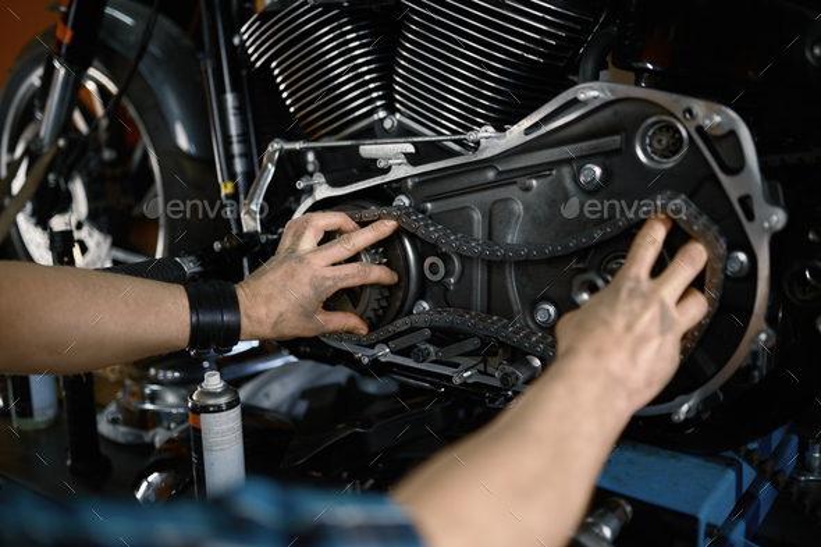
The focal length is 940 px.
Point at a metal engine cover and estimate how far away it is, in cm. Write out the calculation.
Position in the image: (576, 212)
Edge pixels: (313, 187), (768, 237)
Size in pixels = √((768 - 313)² + (237 - 187)²) = 458 px
Actual size ≈ 47.4 cm
Depth = focal length · actual size / size in pixels = 940 · 47.4 / 458 = 97.3 cm
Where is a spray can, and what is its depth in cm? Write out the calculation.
Position in the image: (216, 437)
Edge pixels: (212, 370), (217, 496)
Size in pixels = √((217 - 212)² + (496 - 370)²) = 126 px
Actual size ≈ 13.9 cm
Depth = focal length · actual size / size in pixels = 940 · 13.9 / 126 = 103.7 cm
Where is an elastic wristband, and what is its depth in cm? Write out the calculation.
Position in the image: (213, 318)
Edge pixels: (209, 352), (213, 281)
Size in pixels = √((213 - 209)² + (352 - 281)²) = 71 px
Actual size ≈ 7.6 cm
Depth = focal length · actual size / size in pixels = 940 · 7.6 / 71 = 100.6 cm
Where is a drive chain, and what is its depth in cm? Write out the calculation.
Position in the image: (539, 252)
Edge pixels: (324, 336), (725, 249)
Size in pixels = √((725 - 324)² + (336 - 249)²) = 410 px
Actual size ≈ 44.4 cm
Depth = focal length · actual size / size in pixels = 940 · 44.4 / 410 = 101.8 cm
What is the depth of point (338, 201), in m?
1.208
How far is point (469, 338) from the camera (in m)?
1.067
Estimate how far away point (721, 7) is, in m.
0.918
